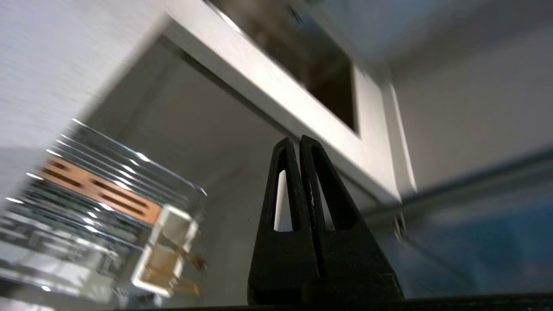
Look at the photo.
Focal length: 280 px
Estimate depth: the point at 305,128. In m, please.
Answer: 0.585 m
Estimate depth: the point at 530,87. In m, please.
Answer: 0.636 m
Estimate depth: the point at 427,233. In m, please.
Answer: 0.735 m
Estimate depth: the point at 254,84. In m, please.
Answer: 0.520 m
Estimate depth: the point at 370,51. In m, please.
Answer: 1.054 m
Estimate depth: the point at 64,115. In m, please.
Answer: 0.274 m
